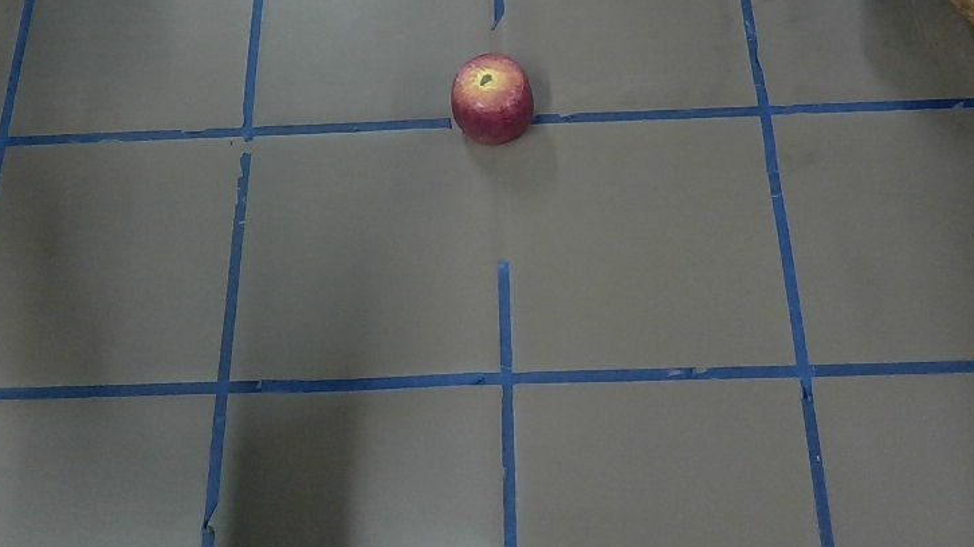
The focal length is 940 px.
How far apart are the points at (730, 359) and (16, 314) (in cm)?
62.2
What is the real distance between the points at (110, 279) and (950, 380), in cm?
72.3
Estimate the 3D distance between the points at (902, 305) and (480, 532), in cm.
40.0
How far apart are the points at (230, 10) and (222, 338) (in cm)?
33.4
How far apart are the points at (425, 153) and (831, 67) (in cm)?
39.3
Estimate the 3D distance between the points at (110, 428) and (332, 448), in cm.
18.9
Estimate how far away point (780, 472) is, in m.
0.74
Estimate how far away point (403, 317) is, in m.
0.81
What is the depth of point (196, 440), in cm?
77.8
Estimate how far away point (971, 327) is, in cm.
78.2
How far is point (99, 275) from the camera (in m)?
0.84
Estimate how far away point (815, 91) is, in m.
0.88
